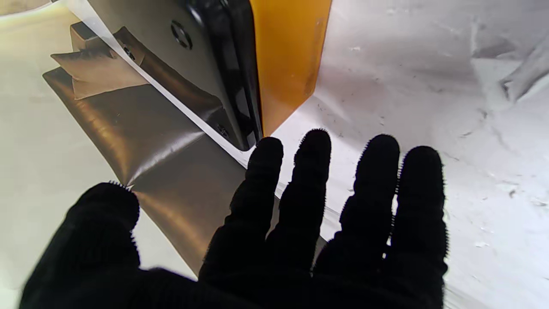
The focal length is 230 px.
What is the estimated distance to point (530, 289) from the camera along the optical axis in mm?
158

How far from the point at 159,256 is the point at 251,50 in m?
0.387

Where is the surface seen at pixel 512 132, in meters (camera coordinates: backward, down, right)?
(-0.108, -0.012, 0.113)

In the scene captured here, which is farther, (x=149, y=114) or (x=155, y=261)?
(x=149, y=114)

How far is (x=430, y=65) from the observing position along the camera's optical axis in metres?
0.114

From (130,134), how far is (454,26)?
0.541m

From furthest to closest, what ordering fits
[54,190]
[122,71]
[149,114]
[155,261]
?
[122,71], [149,114], [54,190], [155,261]

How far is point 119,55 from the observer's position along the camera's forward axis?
60.6 cm

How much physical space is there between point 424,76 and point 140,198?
17.75 inches

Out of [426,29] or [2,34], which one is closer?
[426,29]

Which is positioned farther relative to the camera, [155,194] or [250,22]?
[155,194]

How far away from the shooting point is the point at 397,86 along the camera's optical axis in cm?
13.3

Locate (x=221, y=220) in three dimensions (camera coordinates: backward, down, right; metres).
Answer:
(-0.415, 0.110, -0.089)

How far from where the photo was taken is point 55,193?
40.9 centimetres

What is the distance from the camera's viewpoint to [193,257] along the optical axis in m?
0.381

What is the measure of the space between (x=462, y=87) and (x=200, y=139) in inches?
18.31

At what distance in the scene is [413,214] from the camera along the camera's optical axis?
0.094 meters

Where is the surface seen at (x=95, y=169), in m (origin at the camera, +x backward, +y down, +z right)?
(-0.441, 0.020, -0.336)

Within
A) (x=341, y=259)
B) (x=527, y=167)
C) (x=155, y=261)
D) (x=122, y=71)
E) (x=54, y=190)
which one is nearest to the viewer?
(x=341, y=259)

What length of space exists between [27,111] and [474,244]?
0.756 metres

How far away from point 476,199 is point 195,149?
17.78 inches

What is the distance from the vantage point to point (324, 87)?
0.571ft

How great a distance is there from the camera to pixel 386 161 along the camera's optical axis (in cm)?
10.7
